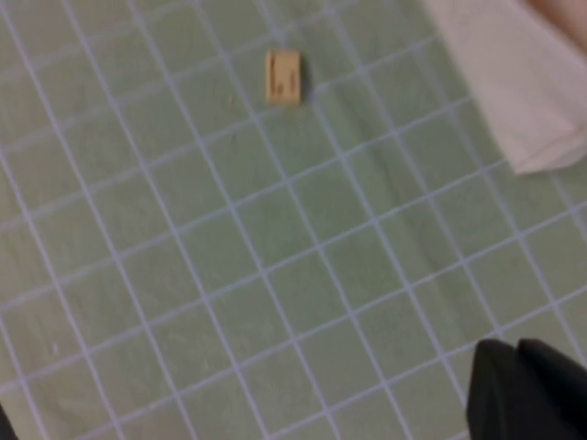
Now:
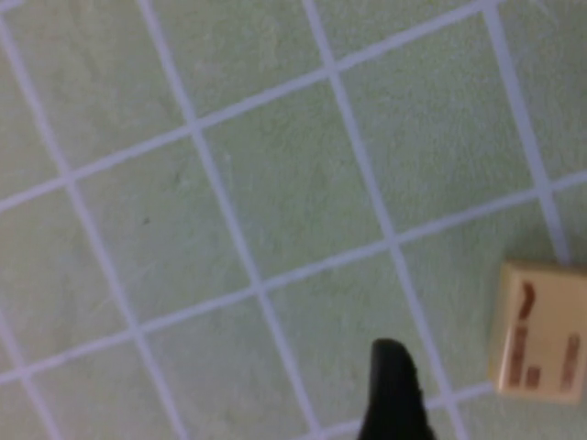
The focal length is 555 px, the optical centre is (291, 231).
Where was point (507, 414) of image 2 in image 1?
[278, 121]
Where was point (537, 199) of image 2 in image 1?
[276, 30]
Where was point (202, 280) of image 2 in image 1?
[139, 72]
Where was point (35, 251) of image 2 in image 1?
[60, 64]
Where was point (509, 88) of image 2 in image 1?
out of view
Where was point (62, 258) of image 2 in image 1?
[73, 66]
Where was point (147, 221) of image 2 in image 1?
[114, 47]
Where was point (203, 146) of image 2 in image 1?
[139, 15]
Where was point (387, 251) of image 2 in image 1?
[220, 53]
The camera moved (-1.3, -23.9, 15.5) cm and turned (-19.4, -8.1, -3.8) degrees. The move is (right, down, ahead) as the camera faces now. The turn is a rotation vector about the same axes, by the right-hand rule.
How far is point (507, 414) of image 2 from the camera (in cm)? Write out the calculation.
In image 1: (278, 121)
Lens distortion: small
With the camera's turn undone = (278, 121) rotated by (19.4, 8.1, 3.8) degrees = (377, -97)
Disparity in y = -97 - 414 = -511 px
Pixels from centre = -97 - 231 = -328 px
Depth = (focal length · move down - pixels from centre · move ahead) / disparity = (555 · (-23.9) - (-328) · 15.5) / (-511) = (-13264.5 - (-5084)) / (-511) = -8180.5 / (-511) = 16.0 cm
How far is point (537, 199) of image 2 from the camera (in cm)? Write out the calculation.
In image 1: (276, 30)
Lens distortion: small
With the camera's turn undone = (276, 30) rotated by (19.4, 8.1, 3.8) degrees = (385, -225)
Disparity in y = -225 - 199 = -424 px
Pixels from centre = -225 - 231 = -456 px
Depth = (focal length · move down - pixels from centre · move ahead) / disparity = (555 · (-23.9) - (-456) · 15.5) / (-424) = (-13264.5 - (-7068)) / (-424) = -6196.5 / (-424) = 14.6 cm
